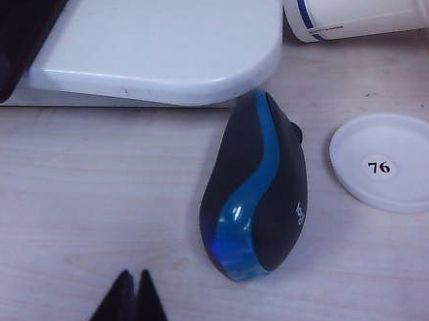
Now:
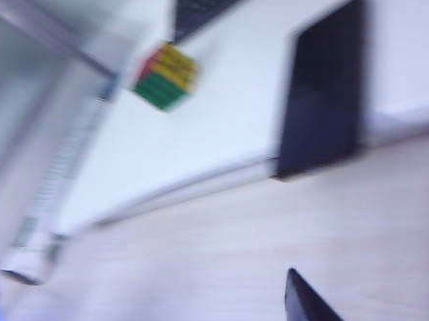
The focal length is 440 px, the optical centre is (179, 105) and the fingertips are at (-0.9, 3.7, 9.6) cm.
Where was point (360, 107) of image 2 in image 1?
[33, 61]
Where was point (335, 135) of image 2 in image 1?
out of view
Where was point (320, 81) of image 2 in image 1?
out of view
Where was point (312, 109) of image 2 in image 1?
out of view
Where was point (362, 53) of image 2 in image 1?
[57, 17]
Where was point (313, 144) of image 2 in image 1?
out of view
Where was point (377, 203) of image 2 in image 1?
[5, 159]
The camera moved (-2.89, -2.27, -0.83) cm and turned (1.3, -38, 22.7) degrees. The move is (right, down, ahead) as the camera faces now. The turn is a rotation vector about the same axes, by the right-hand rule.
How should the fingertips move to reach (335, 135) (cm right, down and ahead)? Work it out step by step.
Same point in image 1: out of view, so can't triangulate
Depth: about 28.5 cm
Right of the camera = (x - centre x) * depth / focal length = (335 - 179) * 28.5 / 440 = 10.1 cm
Down from the camera = (y - centre y) * depth / focal length = (135 - 105) * 28.5 / 440 = 1.9 cm
From the fingertips = (right, down, depth) - fingertips = (10.1, 1.9, 28.5) - (-0.9, 3.7, 9.6) = (11.0, -1.8, 18.9) cm
If I closed now, would that point be between the fingertips? no
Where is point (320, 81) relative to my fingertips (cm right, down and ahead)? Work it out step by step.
Same point in image 1: out of view, so can't triangulate
Depth: about 33.0 cm
Right of the camera = (x - centre x) * depth / focal length = (320 - 179) * 33.0 / 440 = 10.6 cm
Down from the camera = (y - centre y) * depth / focal length = (81 - 105) * 33.0 / 440 = -1.8 cm
From the fingertips = (right, down, depth) - fingertips = (10.6, -1.8, 33.0) - (-0.9, 3.7, 9.6) = (11.5, -5.5, 23.4) cm
If I closed now, would that point be between the fingertips? no
